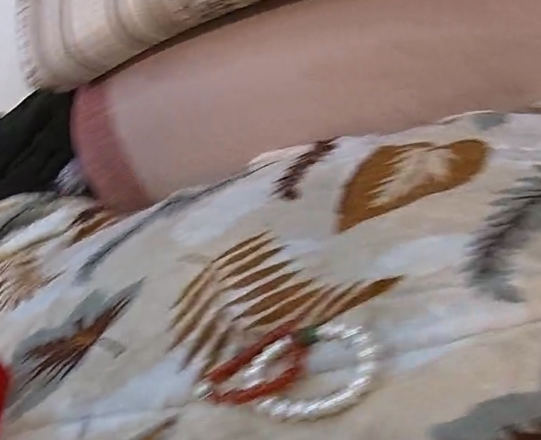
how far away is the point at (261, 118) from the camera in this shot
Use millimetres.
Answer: About 538 mm.
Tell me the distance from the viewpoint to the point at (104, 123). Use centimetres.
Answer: About 58.6 cm.
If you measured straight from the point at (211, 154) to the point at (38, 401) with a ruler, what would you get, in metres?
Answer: About 0.356 m.
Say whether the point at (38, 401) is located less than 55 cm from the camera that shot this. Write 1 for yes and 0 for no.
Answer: 1
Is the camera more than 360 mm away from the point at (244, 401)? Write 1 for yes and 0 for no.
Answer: 0
